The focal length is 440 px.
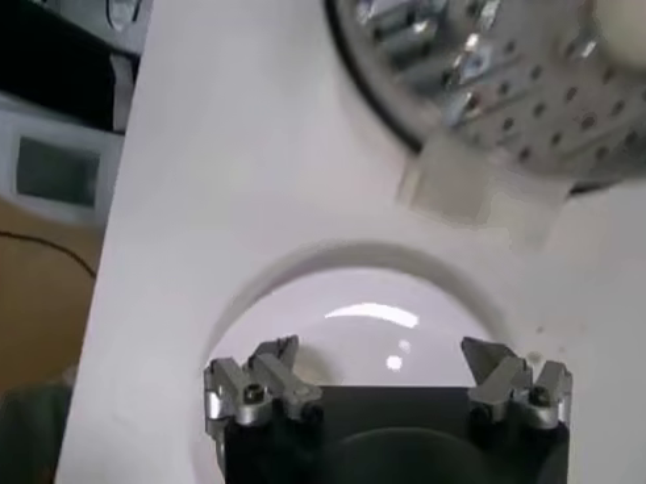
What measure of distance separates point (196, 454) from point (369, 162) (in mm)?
334

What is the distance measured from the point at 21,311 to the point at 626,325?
1.344 metres

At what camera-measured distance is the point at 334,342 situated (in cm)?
43.0

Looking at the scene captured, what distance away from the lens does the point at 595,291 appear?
0.427 metres

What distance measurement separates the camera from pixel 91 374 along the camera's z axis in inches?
17.45

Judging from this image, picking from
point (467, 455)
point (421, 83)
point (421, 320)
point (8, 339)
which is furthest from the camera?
point (8, 339)

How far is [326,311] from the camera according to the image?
427 millimetres

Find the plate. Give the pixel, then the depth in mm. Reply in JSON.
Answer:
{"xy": [369, 296], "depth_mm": 423}

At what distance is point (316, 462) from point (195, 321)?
339 mm

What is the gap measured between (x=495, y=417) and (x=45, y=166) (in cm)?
116.9

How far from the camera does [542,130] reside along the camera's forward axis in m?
0.285

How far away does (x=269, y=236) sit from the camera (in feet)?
1.444

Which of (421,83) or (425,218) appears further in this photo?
(425,218)

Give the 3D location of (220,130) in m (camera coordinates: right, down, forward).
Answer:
(-0.100, -0.110, 0.443)

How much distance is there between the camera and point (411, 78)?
0.287 meters

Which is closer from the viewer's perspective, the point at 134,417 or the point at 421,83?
the point at 421,83

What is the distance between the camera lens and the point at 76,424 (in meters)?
0.443

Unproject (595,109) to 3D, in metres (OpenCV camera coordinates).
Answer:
(0.187, -0.091, 0.283)
